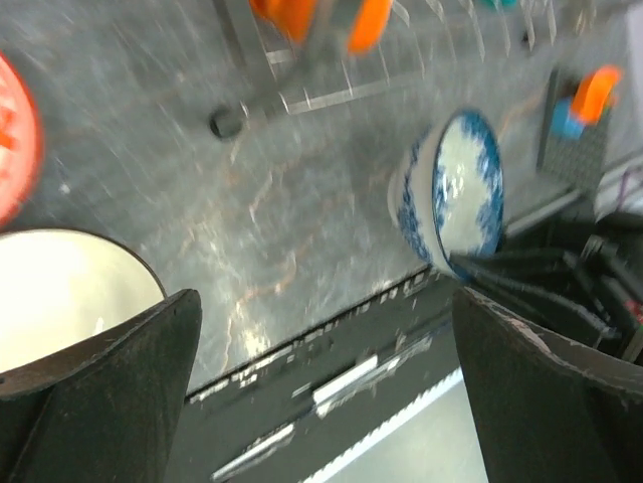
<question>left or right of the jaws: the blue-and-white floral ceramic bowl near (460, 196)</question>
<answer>Right</answer>
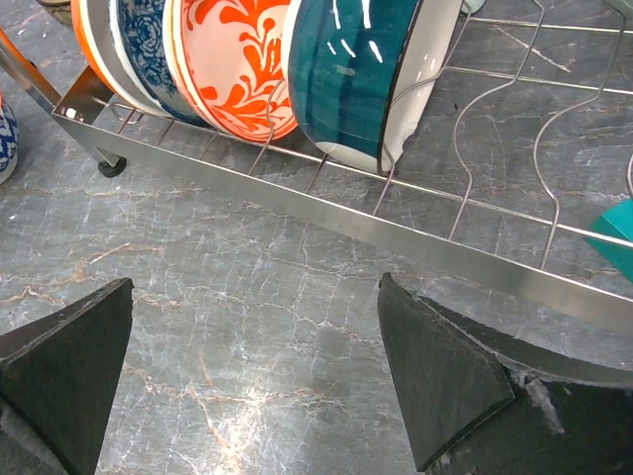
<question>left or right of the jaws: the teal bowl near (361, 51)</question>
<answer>Right</answer>
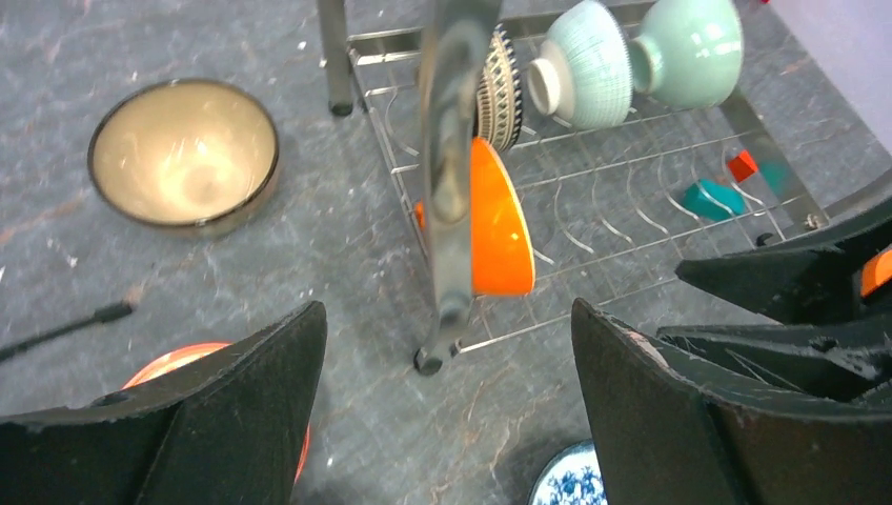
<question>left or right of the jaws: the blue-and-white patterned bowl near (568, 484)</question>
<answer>Right</answer>
